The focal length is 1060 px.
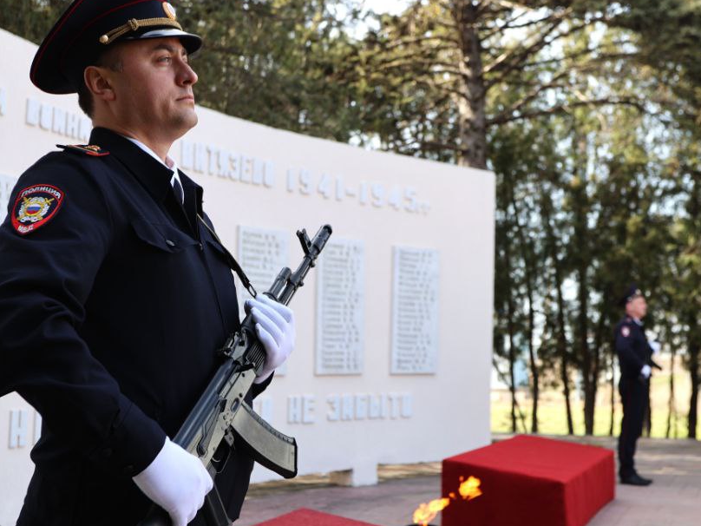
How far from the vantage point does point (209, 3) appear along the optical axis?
37.4ft

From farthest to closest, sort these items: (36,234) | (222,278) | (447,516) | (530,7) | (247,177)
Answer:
(530,7) > (247,177) > (447,516) > (222,278) > (36,234)

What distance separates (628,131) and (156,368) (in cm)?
1901

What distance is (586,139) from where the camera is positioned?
66.9 feet

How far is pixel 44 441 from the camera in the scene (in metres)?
1.76

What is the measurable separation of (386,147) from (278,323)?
14.0 m

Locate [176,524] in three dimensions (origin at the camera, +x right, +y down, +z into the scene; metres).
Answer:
(-0.27, 0.41, 1.65)

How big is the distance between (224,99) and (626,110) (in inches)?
350

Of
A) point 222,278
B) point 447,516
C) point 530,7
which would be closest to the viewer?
point 222,278

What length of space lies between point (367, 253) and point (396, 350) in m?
0.98

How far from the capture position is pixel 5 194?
6.38m

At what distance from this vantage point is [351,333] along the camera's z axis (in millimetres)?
9626

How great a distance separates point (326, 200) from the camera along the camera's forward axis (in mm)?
9651

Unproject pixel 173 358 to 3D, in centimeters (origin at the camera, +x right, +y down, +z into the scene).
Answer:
(-30, 16, 181)

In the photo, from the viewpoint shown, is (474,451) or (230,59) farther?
(230,59)

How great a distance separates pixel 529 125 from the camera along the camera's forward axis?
67.1 ft

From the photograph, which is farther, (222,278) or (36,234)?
(222,278)

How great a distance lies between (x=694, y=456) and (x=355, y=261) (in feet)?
19.4

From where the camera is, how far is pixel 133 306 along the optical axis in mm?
1768

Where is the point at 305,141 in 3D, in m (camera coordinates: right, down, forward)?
(-0.40, -1.10, 9.52)

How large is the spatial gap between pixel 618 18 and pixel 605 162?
23.1ft

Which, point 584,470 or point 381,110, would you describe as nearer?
point 584,470

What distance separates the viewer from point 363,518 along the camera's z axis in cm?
789
